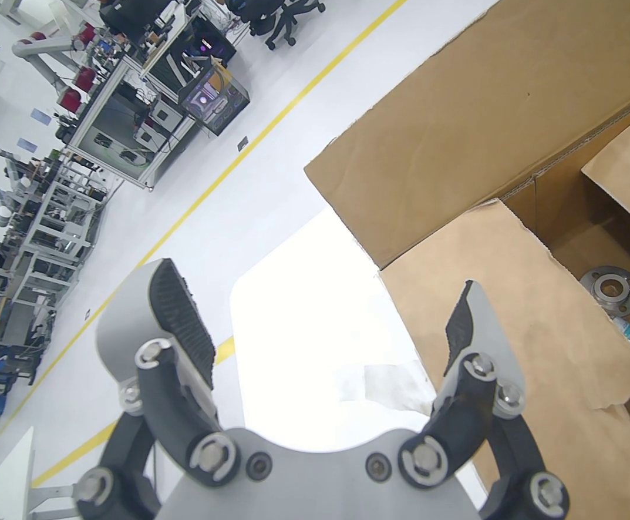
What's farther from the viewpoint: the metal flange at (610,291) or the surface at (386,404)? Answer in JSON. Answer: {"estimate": "surface at (386,404)"}
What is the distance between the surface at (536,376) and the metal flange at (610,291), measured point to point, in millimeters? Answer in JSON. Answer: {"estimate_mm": 204}
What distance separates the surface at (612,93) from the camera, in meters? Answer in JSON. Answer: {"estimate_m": 0.191}
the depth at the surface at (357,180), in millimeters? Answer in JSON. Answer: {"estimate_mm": 252}
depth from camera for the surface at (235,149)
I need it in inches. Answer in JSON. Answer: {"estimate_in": 89.9}
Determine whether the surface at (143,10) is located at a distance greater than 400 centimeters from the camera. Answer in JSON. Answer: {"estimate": false}
